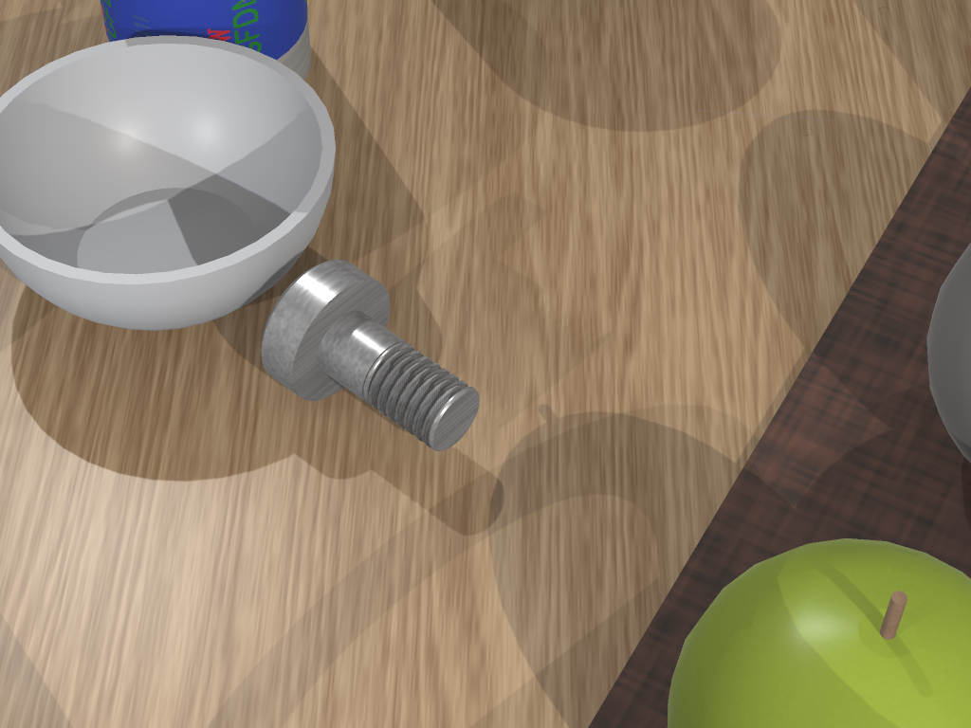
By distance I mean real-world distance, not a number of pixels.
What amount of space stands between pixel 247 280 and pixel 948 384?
147 millimetres

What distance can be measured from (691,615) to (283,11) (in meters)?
0.186

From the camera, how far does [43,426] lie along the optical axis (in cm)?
39.0

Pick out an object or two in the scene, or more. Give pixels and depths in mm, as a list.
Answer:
- bowl [160,179]: 434 mm

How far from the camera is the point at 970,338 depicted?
13.59 inches

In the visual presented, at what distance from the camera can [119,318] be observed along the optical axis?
0.382m

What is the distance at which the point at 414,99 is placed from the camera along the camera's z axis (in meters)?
0.463

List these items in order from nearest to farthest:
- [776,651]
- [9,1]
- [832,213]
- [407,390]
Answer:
1. [776,651]
2. [407,390]
3. [832,213]
4. [9,1]

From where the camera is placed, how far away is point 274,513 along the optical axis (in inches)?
14.76

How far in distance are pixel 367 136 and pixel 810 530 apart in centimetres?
15.8

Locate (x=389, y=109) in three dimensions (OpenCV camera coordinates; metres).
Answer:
(-0.025, -0.066, 0.460)

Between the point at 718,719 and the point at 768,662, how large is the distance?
0.042ft

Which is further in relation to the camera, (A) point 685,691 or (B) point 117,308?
(B) point 117,308

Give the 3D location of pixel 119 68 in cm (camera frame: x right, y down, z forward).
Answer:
(-8.7, -7.0, 42.4)

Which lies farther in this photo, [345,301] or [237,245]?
[237,245]

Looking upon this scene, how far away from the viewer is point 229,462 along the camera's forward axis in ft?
1.259

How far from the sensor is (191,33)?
0.432 metres

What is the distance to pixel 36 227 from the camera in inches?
16.26
